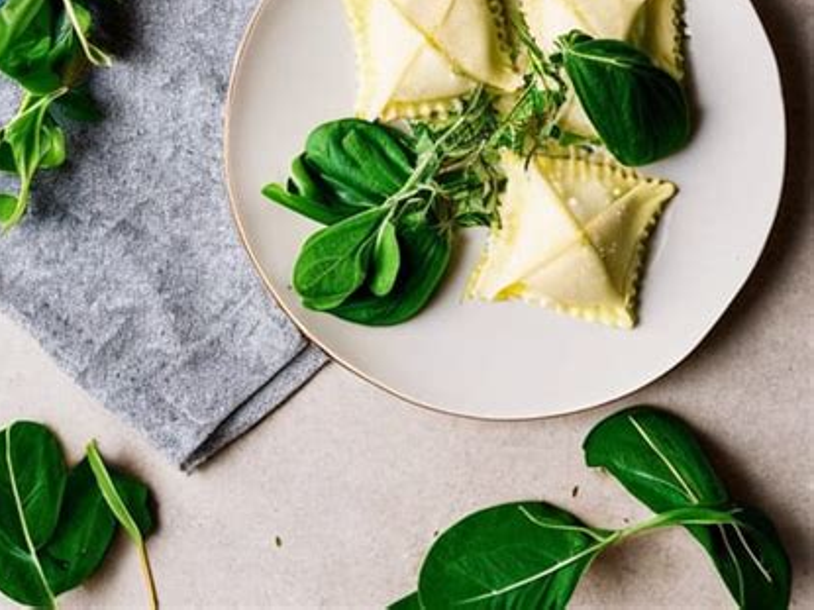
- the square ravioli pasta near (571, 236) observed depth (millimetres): 795
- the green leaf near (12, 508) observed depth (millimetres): 845
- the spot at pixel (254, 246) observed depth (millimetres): 816
